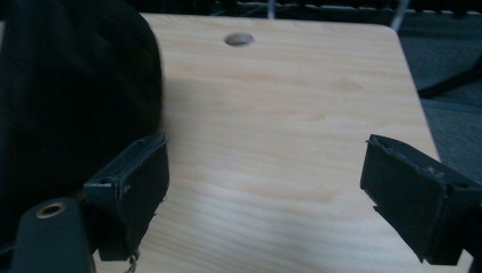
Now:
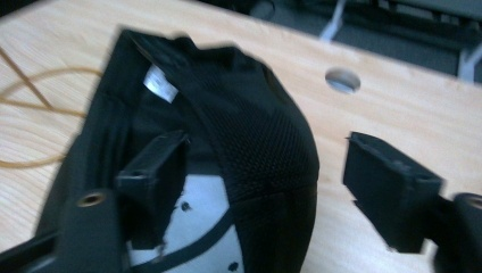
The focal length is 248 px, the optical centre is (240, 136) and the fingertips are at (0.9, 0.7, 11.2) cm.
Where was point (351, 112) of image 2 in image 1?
[245, 57]
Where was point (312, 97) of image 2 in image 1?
[212, 54]
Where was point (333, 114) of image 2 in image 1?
[230, 61]
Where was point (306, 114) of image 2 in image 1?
[205, 65]
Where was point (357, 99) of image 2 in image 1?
[250, 49]
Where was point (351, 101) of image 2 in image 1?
[246, 51]
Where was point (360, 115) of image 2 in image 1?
[253, 58]
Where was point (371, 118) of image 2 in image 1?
[261, 59]
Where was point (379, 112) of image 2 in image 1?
[268, 53]
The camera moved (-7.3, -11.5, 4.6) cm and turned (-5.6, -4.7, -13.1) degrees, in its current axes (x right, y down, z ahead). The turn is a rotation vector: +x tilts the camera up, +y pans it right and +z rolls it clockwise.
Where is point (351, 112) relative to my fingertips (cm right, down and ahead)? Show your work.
In image 1: (245, 57)
Lens distortion: small
Without the rotation = (245, 57) rotated by (5.6, 4.7, 13.1) degrees = (287, 35)
Parallax in y = 35 - 112 = -77 px
Pixels from centre = 35 - 136 = -101 px
Depth = (focal length * move down - pixels from centre * move ahead) / parallax = (248 * (-11.5) - (-101) * 4.6) / (-77) = (-2852 - (-464.6)) / (-77) = -2387.4 / (-77) = 31.0 cm
Right of the camera = (x - centre x) * depth / focal length = (351 - 240) * 31.0 / 248 = 13.9 cm
Down from the camera = (y - centre y) * depth / focal length = (112 - 136) * 31.0 / 248 = -3.0 cm
Offset = (right, down, depth) - fingertips = (13.9, -3.0, 31.0) - (0.9, 0.7, 11.2) = (13.0, -3.7, 19.8) cm
Would the fingertips close on that exact spot? no
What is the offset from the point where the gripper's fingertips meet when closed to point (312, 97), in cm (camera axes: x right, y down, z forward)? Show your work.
In image 1: (212, 54)
Lens distortion: small
Without the rotation = (212, 54) rotated by (5.6, 4.7, 13.1) degrees = (254, 25)
Parallax in y = 25 - 97 = -72 px
Pixels from centre = 25 - 136 = -111 px
Depth = (focal length * move down - pixels from centre * move ahead) / parallax = (248 * (-11.5) - (-111) * 4.6) / (-72) = (-2852 - (-510.6)) / (-72) = -2341.4 / (-72) = 32.5 cm
Right of the camera = (x - centre x) * depth / focal length = (312 - 240) * 32.5 / 248 = 9.4 cm
Down from the camera = (y - centre y) * depth / focal length = (97 - 136) * 32.5 / 248 = -5.1 cm
Offset = (right, down, depth) - fingertips = (9.4, -5.1, 32.5) - (0.9, 0.7, 11.2) = (8.5, -5.8, 21.3) cm
Would the fingertips close on that exact spot? no
